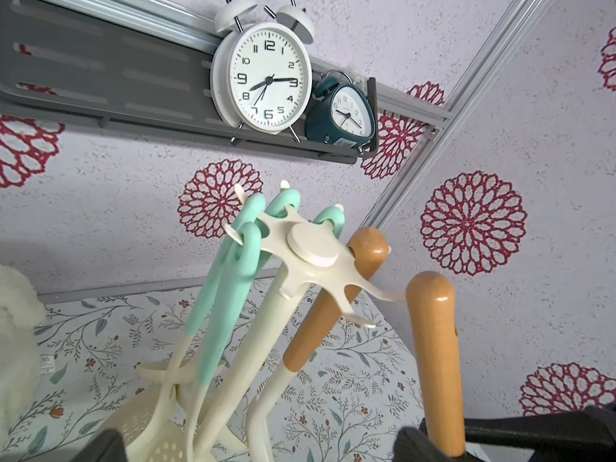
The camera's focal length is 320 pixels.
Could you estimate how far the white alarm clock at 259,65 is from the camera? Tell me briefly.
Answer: That's 34.0 centimetres.
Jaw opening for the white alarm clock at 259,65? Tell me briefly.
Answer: That'd be about 11.0 centimetres.
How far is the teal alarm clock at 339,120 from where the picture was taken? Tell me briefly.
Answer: It's about 43.9 centimetres away.
